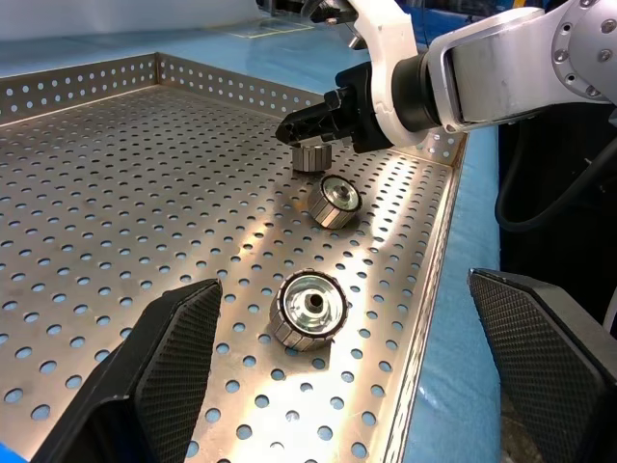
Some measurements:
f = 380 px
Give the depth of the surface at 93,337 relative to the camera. 18.5 centimetres
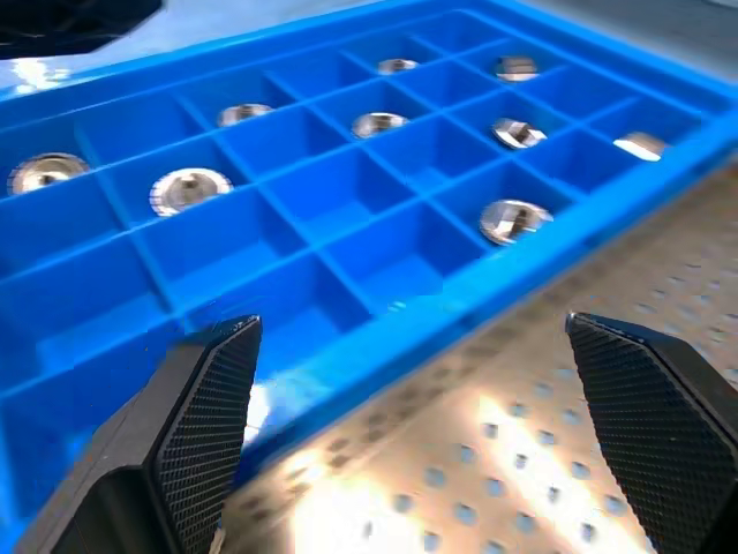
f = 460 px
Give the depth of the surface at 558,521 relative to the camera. 15.7 centimetres
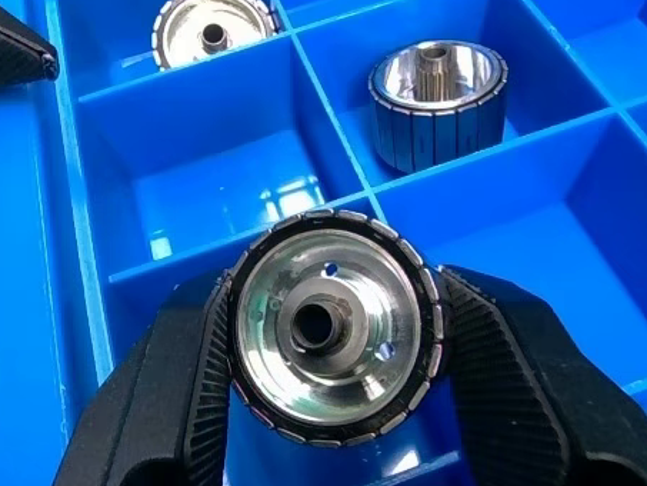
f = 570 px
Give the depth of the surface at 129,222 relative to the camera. 14.2 centimetres
